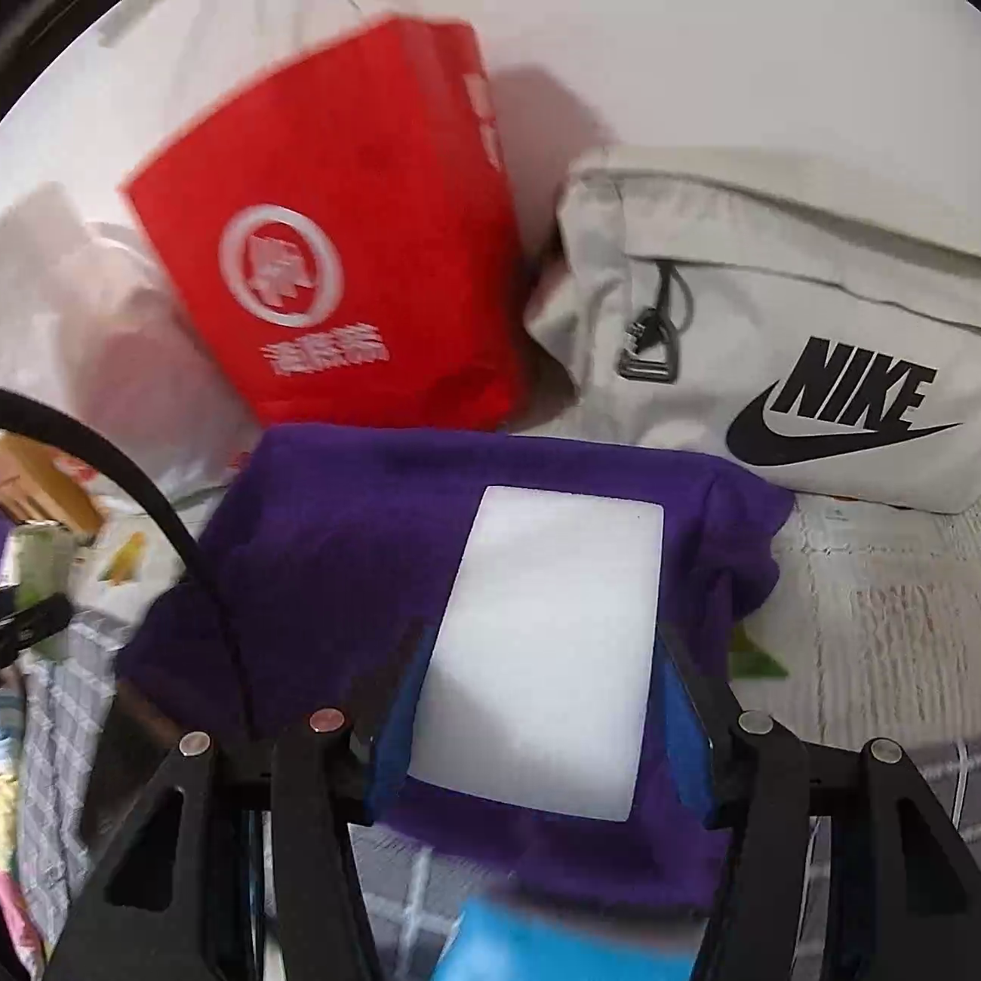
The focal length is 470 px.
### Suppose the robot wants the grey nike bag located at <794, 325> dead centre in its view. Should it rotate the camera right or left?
right

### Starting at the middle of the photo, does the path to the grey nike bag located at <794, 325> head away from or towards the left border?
away from

